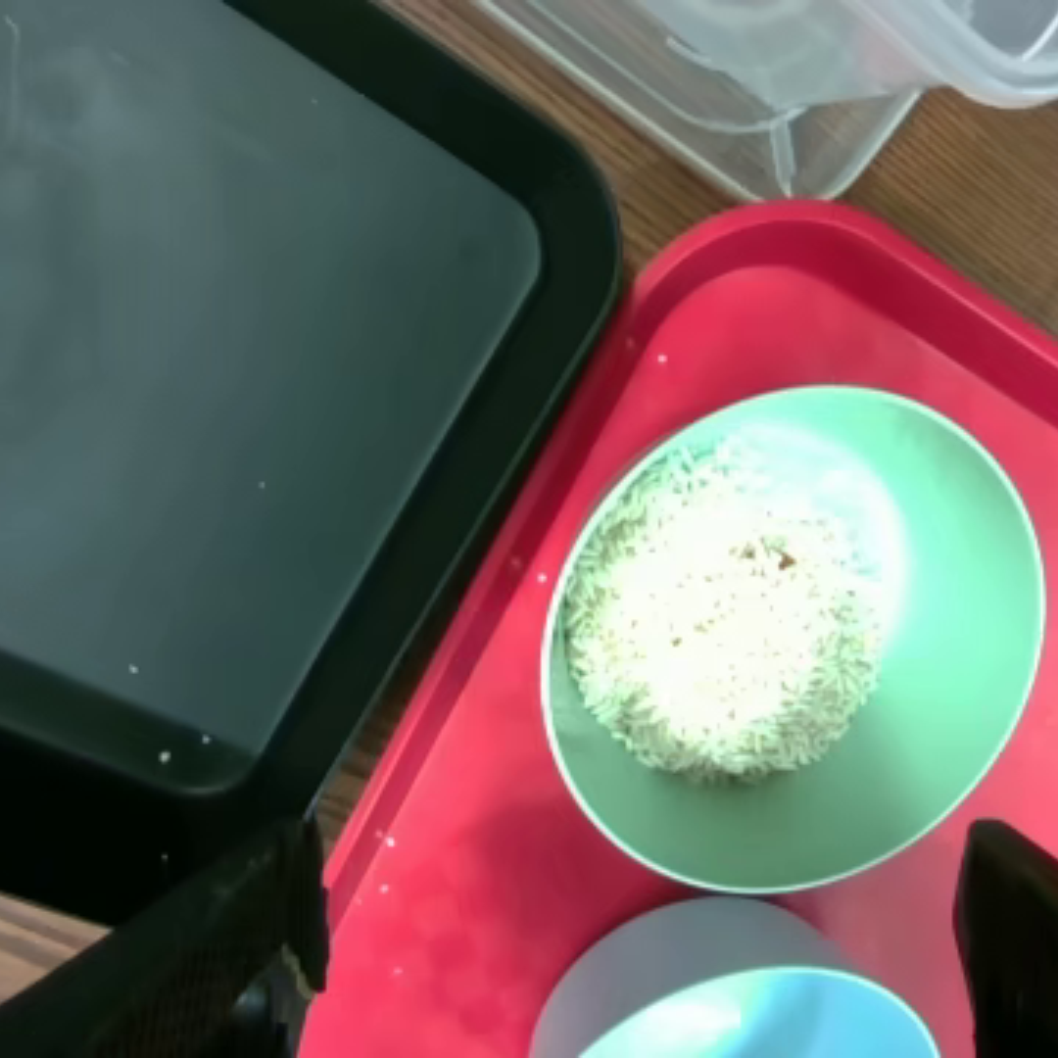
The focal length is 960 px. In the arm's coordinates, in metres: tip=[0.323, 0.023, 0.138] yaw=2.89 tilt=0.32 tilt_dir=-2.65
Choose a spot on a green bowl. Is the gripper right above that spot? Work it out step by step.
Green bowl: at (774, 836)
Where the gripper would land: (506, 541)
Error right in the image ≈ 0.064 m
Error up in the image ≈ -0.076 m
Image right, in the arm's axes = (cos(yaw), sin(yaw)) = (cos(2.89), sin(2.89)) = (-0.969, 0.249)
Image up, in the arm's axes = (-sin(yaw), cos(yaw)) = (-0.249, -0.969)
Move = error right × image right + error up × image up = 0.064 × (-0.969, 0.249) + (-0.076) × (-0.249, -0.969) = (-0.043, 0.090) m
New position = tip + move = (0.323, 0.023) + (-0.043, 0.090) = (0.280, 0.113) m
Length of the move = √((-0.043)² + 0.090²) = 0.100 m
Lined up (within 0.02 m)? 0.100 ≥ 0.02, so no
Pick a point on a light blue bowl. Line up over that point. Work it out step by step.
Light blue bowl: at (715, 980)
Where the gripper would land: (506, 541)
Error right in the image ≈ 0.045 m
Error up in the image ≈ -0.104 m
Image right, in the arm's axes = (cos(yaw), sin(yaw)) = (cos(2.89), sin(2.89)) = (-0.969, 0.249)
Image up, in the arm's axes = (-sin(yaw), cos(yaw)) = (-0.249, -0.969)
Move = error right × image right + error up × image up = 0.045 × (-0.969, 0.249) + (-0.104) × (-0.249, -0.969) = (-0.018, 0.112) m
New position = tip + move = (0.323, 0.023) + (-0.018, 0.112) = (0.305, 0.135) m
Length of the move = √((-0.018)² + 0.112²) = 0.113 m
Lined up before moving (within 0.02 m)? 0.113 ≥ 0.02, so no
